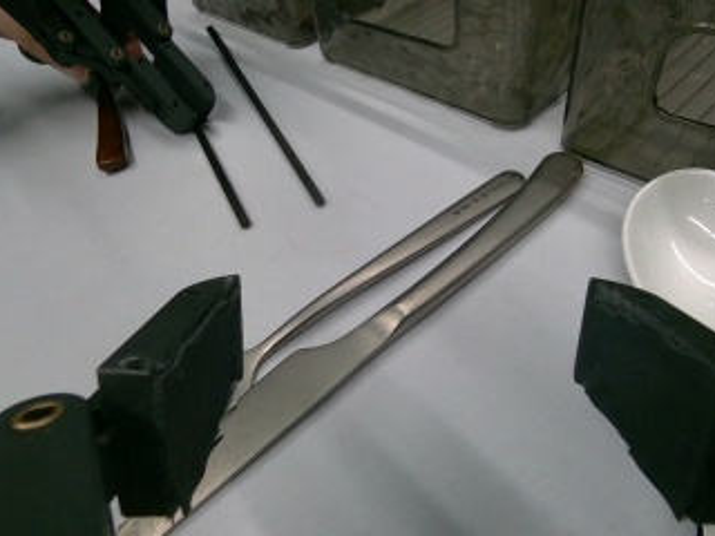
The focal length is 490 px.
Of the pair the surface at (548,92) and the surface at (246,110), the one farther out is the surface at (246,110).
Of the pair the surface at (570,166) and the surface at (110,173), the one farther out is the surface at (110,173).
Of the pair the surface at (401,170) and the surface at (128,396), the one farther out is the surface at (401,170).
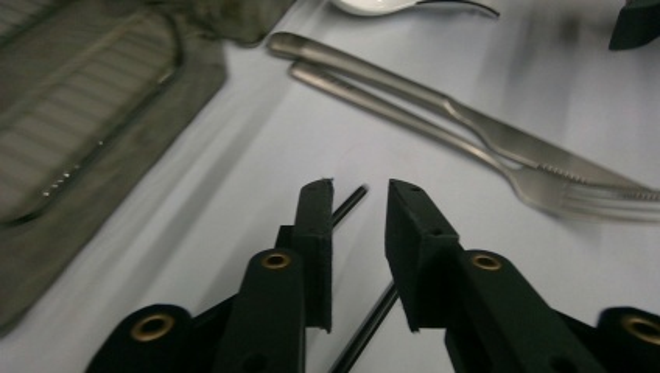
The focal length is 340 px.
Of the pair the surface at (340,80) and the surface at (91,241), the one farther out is the surface at (340,80).
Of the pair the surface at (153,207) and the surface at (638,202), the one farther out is the surface at (638,202).
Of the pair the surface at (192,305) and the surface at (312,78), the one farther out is the surface at (312,78).
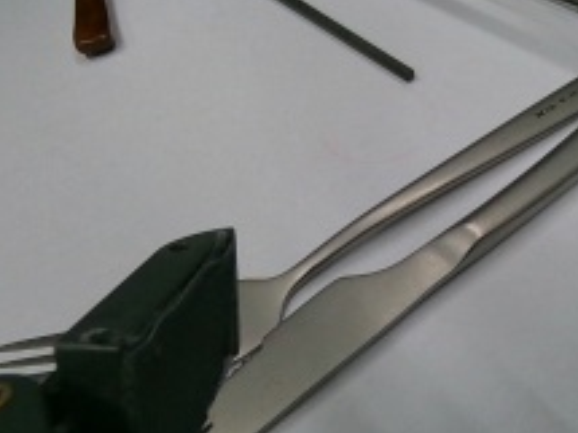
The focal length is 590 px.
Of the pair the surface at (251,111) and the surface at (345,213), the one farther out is the surface at (251,111).
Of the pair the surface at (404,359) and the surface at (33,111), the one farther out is the surface at (33,111).
